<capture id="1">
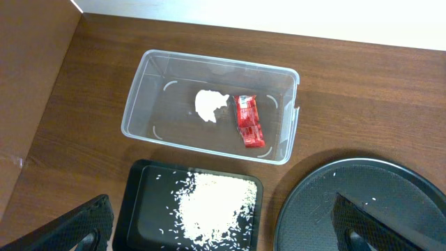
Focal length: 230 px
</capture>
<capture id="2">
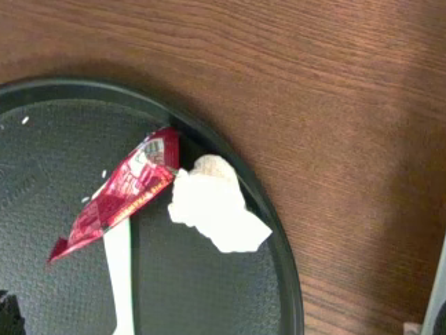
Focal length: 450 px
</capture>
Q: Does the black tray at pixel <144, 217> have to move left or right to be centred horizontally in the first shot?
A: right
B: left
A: A
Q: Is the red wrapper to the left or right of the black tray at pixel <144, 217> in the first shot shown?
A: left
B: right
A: B
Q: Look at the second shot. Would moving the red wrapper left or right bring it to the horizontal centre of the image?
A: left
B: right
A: B
